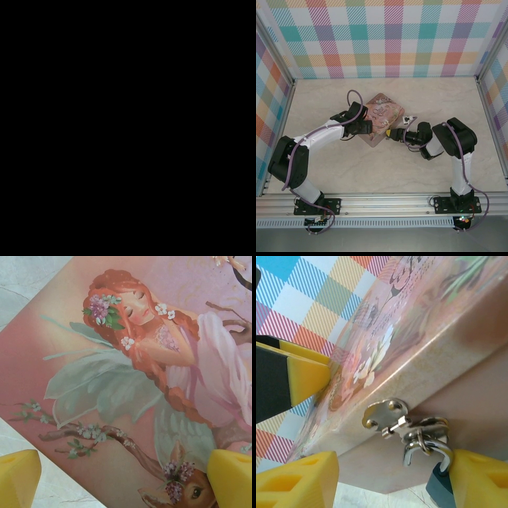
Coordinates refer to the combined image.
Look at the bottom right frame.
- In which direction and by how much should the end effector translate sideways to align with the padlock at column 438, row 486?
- Looks like 2.1 cm to the right.
